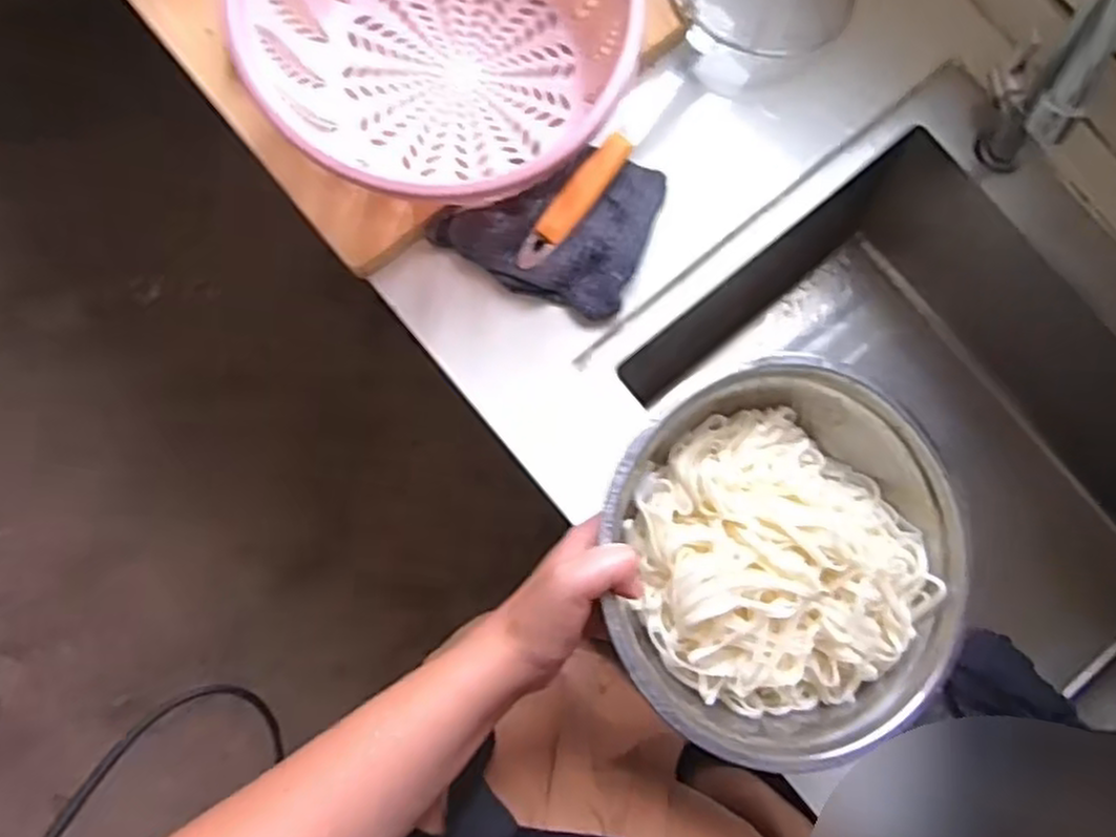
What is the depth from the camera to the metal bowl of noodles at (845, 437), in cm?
45.4
